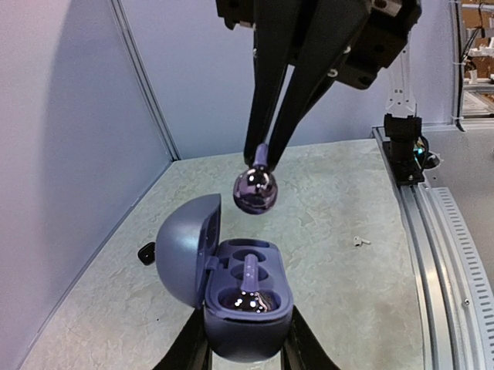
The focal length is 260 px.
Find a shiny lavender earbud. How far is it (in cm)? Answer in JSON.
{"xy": [255, 188], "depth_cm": 8.8}
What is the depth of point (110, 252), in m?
0.59
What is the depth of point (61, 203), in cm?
54.8
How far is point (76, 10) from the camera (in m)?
0.56
